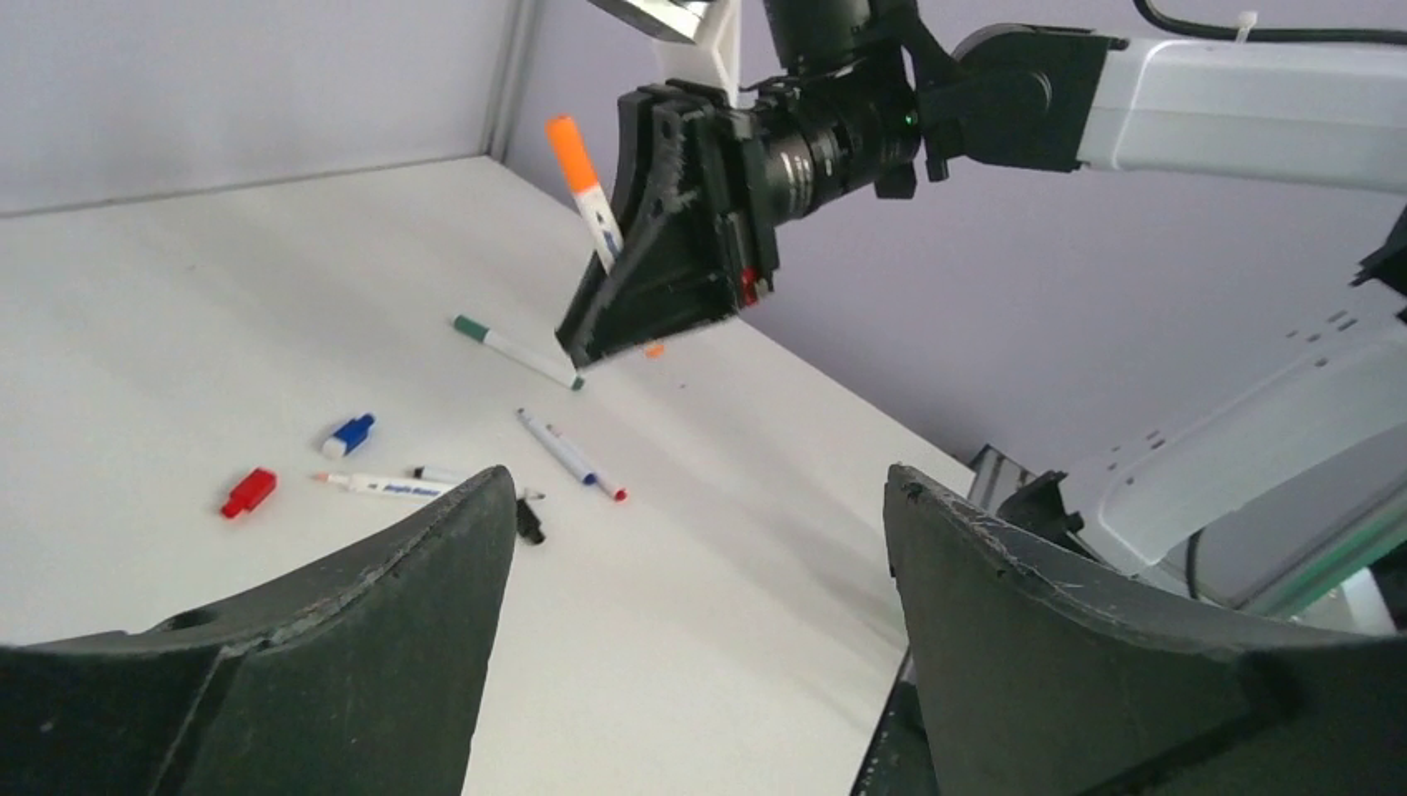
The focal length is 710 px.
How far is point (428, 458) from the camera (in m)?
0.489
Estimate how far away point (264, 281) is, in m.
0.565
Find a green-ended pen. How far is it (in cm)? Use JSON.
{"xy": [515, 352], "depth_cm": 60.4}
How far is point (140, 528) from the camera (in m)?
0.378
